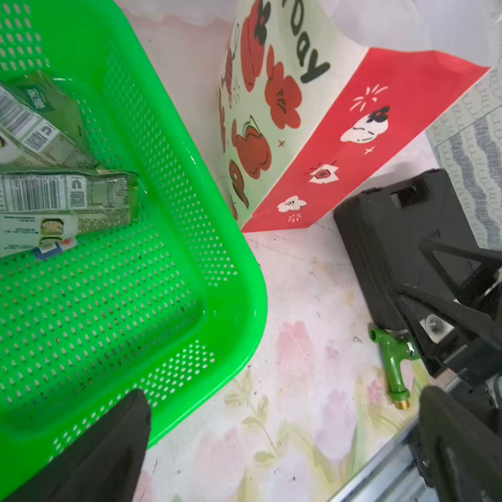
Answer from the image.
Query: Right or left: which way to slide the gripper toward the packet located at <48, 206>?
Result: Left
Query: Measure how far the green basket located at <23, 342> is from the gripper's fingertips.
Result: 279 mm
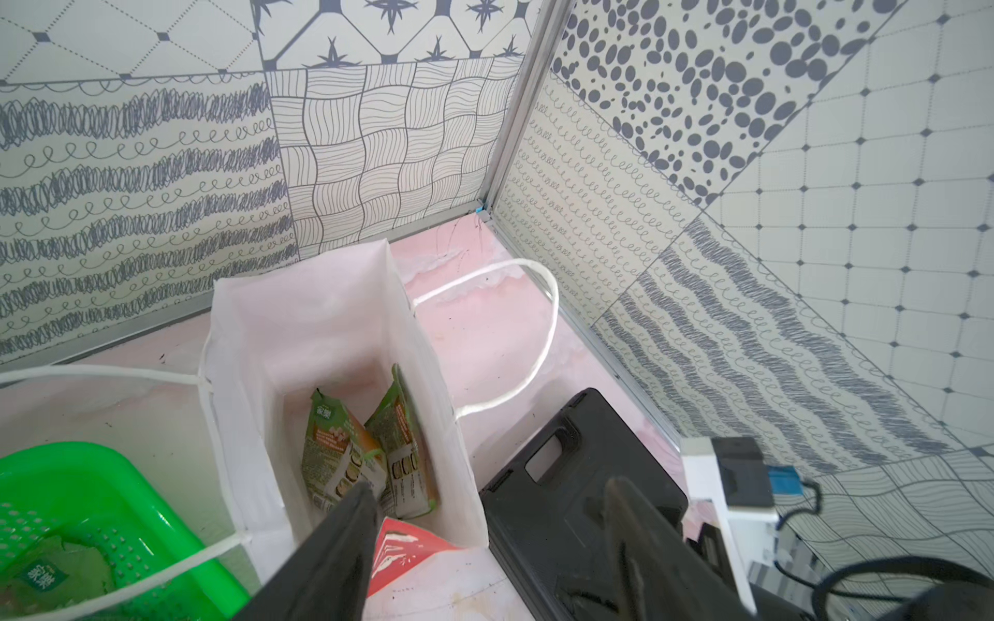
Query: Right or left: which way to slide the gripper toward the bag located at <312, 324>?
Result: Left
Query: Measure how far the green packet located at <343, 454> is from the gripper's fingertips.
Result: 351 mm
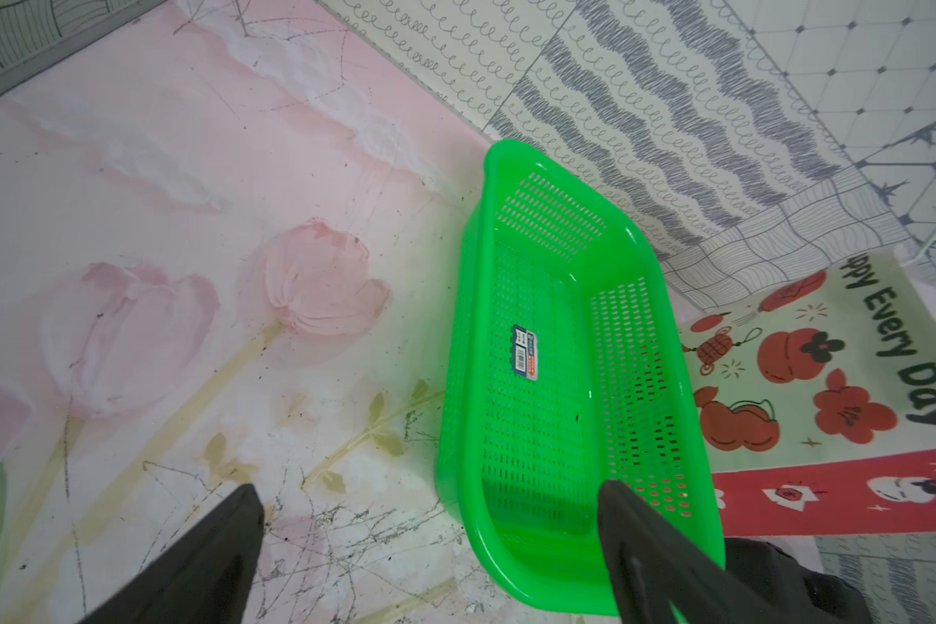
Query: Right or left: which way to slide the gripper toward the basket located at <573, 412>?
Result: Right
